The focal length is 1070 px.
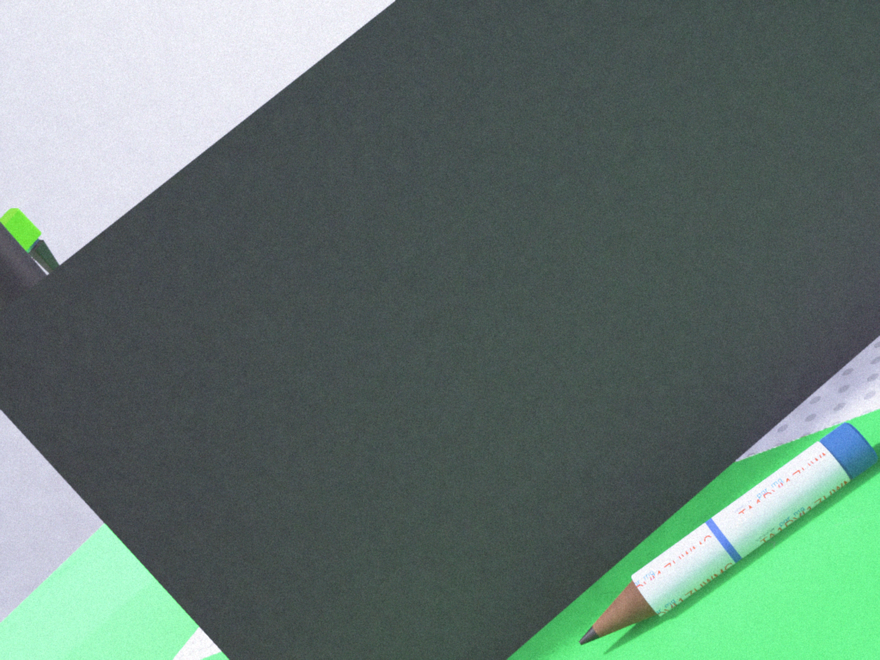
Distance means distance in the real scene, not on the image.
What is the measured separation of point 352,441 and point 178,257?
0.092 metres

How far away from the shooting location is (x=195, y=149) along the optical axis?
11.250 ft

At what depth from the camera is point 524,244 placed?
400 millimetres

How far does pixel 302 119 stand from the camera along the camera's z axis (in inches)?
15.02

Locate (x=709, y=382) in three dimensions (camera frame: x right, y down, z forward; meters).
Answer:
(0.106, 0.021, 0.419)

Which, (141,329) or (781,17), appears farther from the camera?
(781,17)

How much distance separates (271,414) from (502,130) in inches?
5.30

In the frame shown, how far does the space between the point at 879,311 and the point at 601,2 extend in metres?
0.167

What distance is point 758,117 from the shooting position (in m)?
0.413

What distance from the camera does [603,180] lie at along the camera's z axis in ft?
1.325

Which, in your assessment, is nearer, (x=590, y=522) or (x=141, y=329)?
(x=141, y=329)

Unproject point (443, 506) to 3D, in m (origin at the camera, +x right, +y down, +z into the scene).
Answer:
(0.001, 0.067, 0.403)

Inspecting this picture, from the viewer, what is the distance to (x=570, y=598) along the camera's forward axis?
416 mm

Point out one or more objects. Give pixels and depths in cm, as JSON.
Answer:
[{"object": "marker", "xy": [738, 529], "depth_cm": 35.6}]

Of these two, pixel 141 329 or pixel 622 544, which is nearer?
pixel 141 329

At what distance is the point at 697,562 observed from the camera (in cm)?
35.8

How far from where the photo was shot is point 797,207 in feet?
1.375

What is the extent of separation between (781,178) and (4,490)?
14.803 feet
